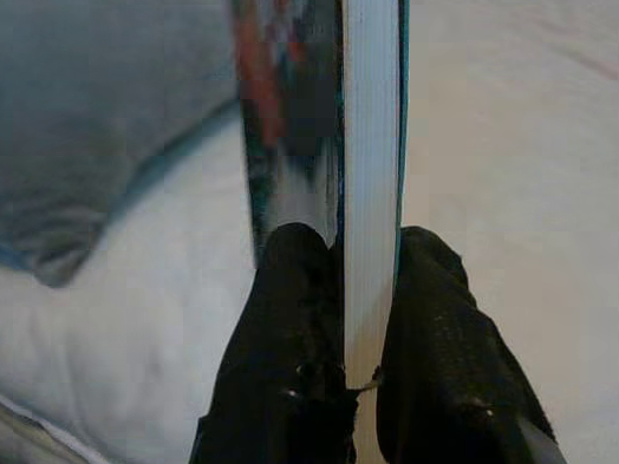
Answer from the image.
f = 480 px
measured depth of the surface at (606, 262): 32.8 cm
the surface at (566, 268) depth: 32.7 cm
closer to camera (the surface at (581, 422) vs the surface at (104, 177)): the surface at (581, 422)
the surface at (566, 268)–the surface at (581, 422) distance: 10.8 cm
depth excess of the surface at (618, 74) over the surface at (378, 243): 46.0 cm
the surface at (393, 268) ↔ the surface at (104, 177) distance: 33.5 cm
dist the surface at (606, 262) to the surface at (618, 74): 32.0 cm
